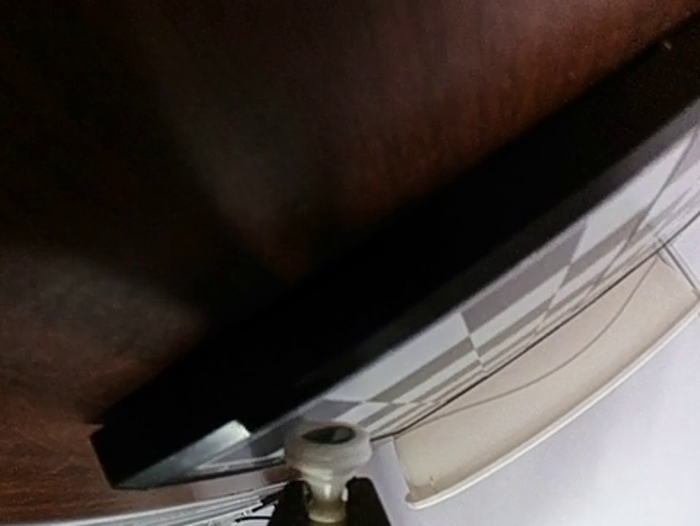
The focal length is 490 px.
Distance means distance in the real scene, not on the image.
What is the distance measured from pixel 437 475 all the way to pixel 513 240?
1.114 feet

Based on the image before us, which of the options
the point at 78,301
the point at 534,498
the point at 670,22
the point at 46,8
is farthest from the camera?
the point at 534,498

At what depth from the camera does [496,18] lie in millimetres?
54

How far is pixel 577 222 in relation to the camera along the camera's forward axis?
0.086m

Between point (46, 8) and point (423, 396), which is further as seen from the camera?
point (423, 396)

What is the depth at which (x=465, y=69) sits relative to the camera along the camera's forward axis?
2.37 inches

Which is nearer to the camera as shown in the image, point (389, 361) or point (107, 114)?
point (107, 114)

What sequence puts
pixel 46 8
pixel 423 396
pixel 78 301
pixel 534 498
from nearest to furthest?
pixel 46 8 < pixel 78 301 < pixel 423 396 < pixel 534 498

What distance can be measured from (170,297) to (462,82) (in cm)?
5.1

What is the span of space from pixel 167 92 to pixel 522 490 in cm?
89.1

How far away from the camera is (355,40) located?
47mm

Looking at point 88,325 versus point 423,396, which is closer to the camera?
point 88,325

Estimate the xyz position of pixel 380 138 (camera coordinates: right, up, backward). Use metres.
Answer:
(0.004, 0.016, -0.063)

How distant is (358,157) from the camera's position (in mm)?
64

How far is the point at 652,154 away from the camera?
0.265 ft

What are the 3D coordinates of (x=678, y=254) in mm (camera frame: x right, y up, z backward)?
(648, 10, -824)

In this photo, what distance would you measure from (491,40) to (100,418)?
0.330 feet

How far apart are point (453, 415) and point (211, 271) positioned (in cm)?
35.2

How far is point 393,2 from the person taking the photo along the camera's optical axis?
0.045m

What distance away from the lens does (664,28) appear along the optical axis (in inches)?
3.10

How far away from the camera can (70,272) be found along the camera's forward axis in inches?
1.98

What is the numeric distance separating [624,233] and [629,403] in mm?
809

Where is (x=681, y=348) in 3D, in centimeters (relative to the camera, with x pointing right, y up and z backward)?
(62.9, -16.5, -78.3)
